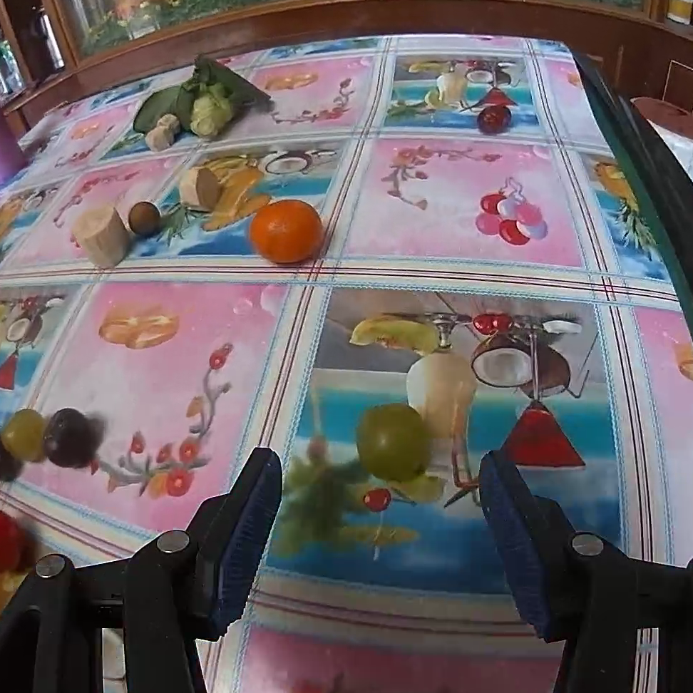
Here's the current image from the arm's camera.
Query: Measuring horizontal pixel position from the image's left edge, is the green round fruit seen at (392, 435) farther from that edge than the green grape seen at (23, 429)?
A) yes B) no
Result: A)
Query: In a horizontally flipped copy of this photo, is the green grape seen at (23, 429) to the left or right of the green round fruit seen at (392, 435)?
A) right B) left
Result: A)
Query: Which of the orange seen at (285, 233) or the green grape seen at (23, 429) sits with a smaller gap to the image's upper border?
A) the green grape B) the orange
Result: B)
